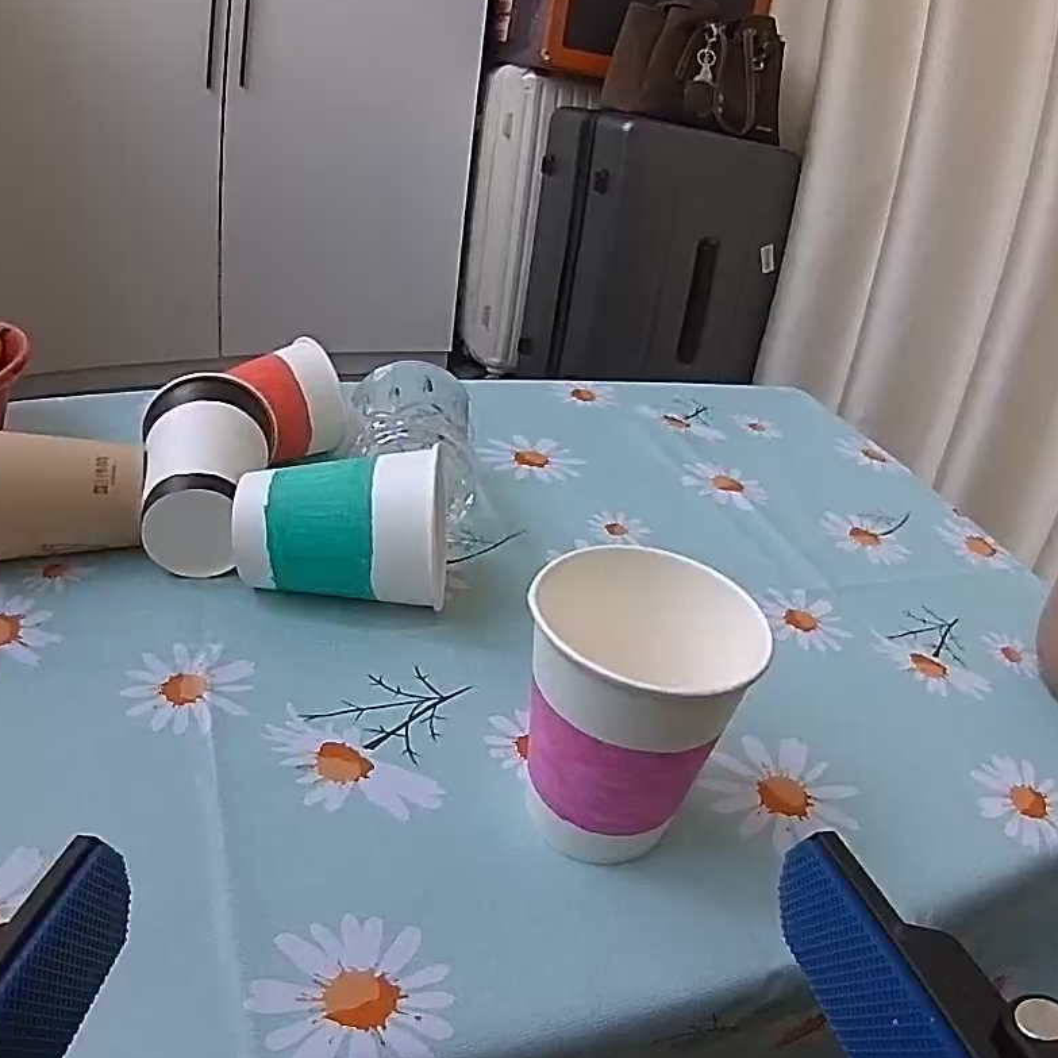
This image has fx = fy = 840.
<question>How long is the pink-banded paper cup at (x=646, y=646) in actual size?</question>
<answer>Roughly 10.3 centimetres.</answer>
